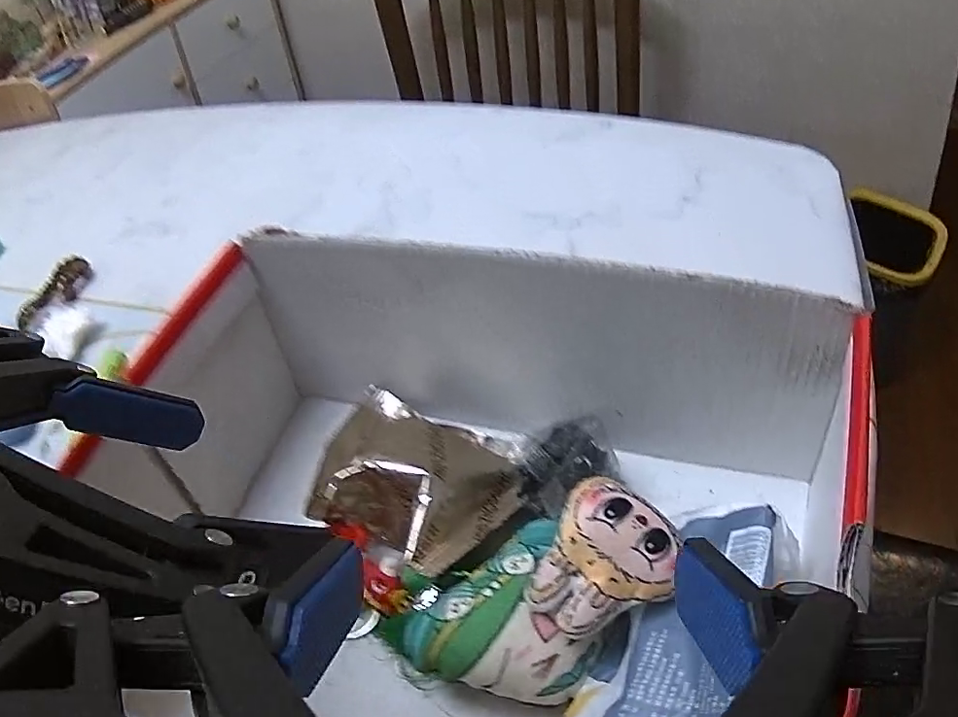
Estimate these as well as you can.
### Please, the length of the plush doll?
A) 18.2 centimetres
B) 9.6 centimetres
B)

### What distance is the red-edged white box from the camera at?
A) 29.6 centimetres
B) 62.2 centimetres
A)

